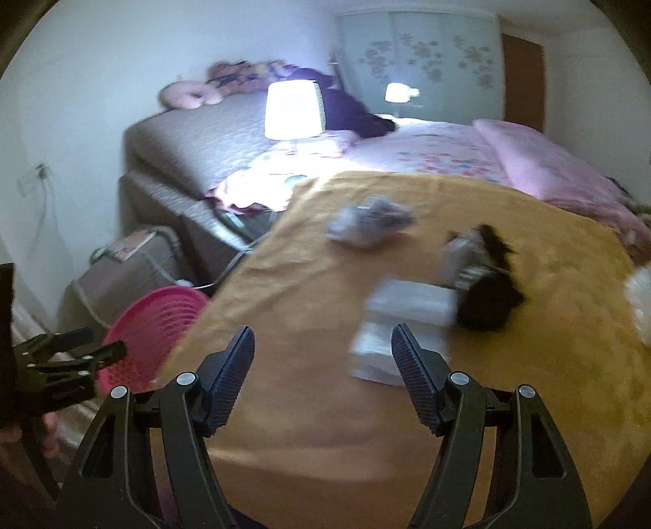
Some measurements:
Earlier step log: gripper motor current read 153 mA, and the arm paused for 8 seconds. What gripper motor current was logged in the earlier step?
153 mA
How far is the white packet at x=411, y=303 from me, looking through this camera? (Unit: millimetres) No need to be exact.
Approx. 171 mm.
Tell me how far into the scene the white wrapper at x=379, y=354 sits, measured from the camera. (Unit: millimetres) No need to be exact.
Approx. 142 mm.
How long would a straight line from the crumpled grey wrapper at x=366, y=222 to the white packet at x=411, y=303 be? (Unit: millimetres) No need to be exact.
Approx. 94 mm.
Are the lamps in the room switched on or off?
Switched on
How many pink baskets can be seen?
One
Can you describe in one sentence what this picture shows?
Black gripper jaws reach toward a surface with a yellowish-brown cover holding a few plastic-wrapped items, with a pink basket, a bed and lit lamps in the room behind.
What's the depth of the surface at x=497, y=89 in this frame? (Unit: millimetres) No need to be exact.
Approx. 2017 mm.
